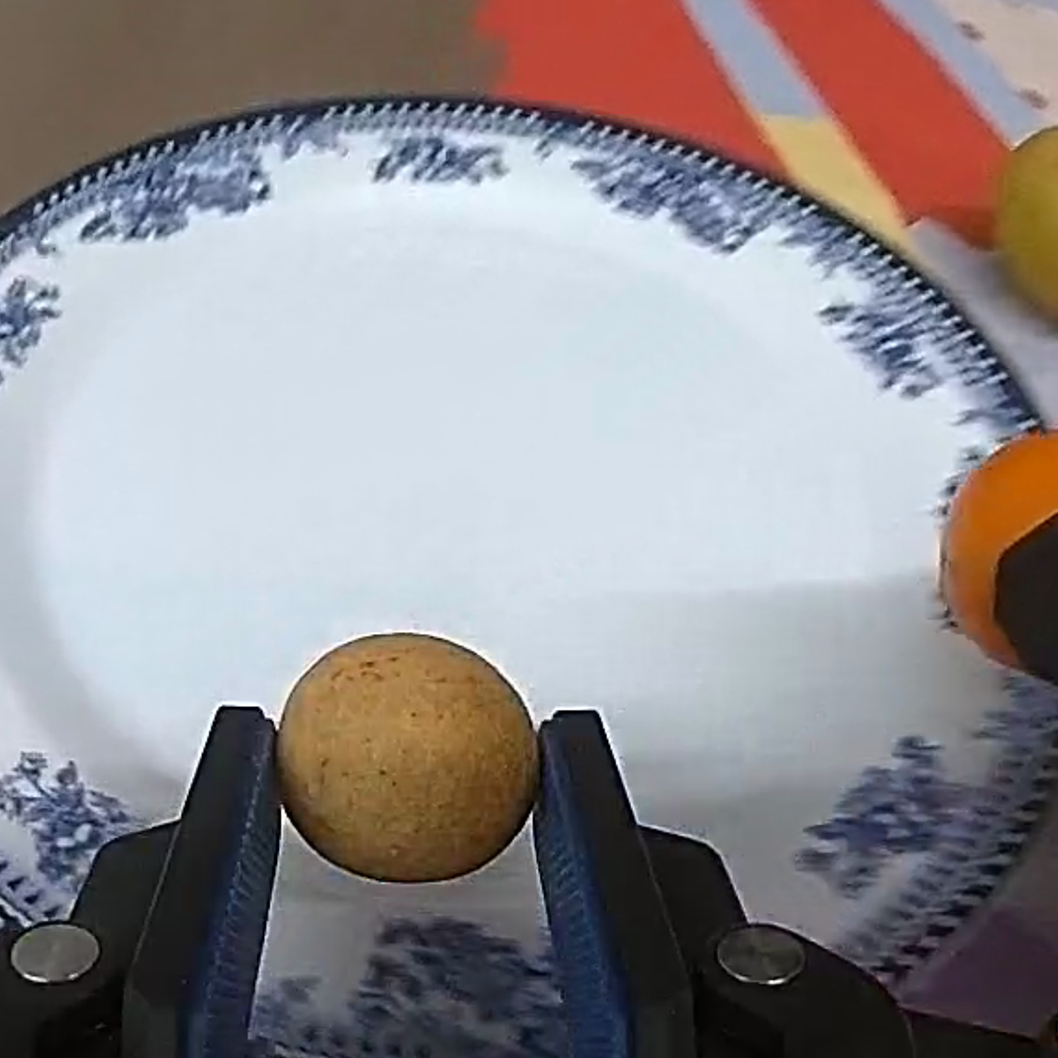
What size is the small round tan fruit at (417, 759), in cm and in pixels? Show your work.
True size ≈ 2.7 cm
Edges: (274, 759), (537, 759)
Size in the image = 537 - 274 = 263 px
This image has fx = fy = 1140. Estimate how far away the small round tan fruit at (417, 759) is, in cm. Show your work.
Depth = focal length * true size / size in the image = 1140 * 2.7 / 263 = 11.7 cm
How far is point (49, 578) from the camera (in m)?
0.17
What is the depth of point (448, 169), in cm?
25.4
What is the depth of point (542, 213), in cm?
24.8
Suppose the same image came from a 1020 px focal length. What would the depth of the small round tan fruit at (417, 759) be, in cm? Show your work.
Depth = focal length * true size / size in the image = 1020 * 2.7 / 263 = 10.5 cm
